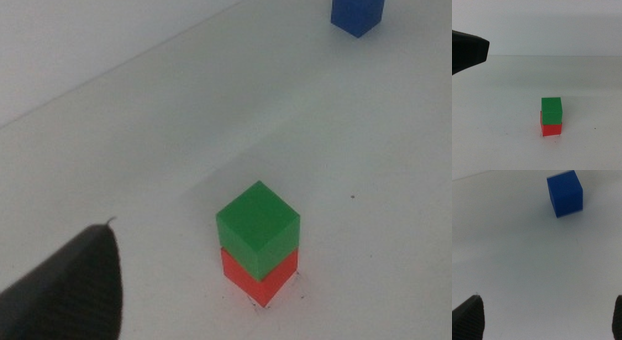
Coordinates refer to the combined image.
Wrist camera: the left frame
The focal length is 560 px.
The green cube @ (256, 223): how far in front of the fingers, along the direction the hand points?
299mm
For the green cube @ (256, 223), what's the left/right correction for the gripper?
Left: 16mm
